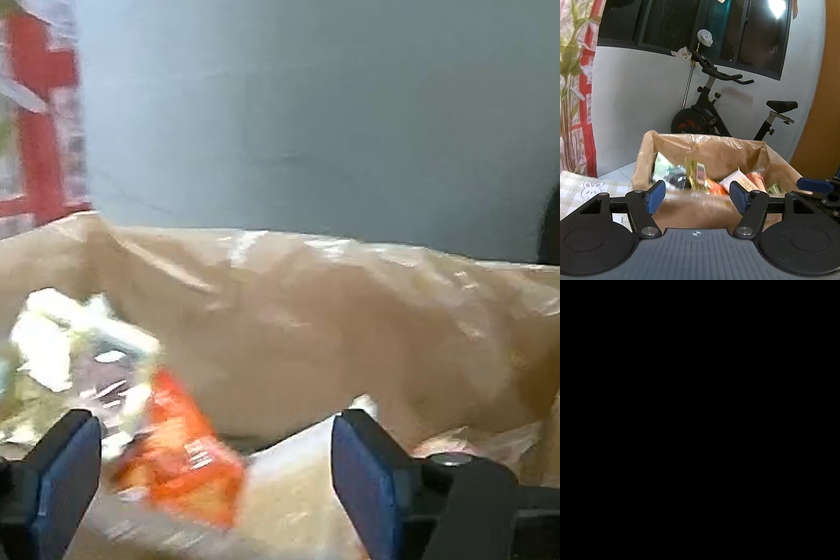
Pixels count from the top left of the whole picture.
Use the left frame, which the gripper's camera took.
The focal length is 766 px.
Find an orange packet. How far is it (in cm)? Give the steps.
Pixel: (182, 454)
Endpoints: (142, 429), (245, 477)
Size in pixels = sqrt((245 - 142)^2 + (477 - 429)^2) = 114 px
Real size: about 4.6 cm
Depth = focal length * real size / size in pixels = 766 * 4.6 / 114 = 30.9 cm
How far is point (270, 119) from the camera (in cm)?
129.0
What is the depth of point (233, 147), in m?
1.285
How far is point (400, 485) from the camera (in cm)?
9.5
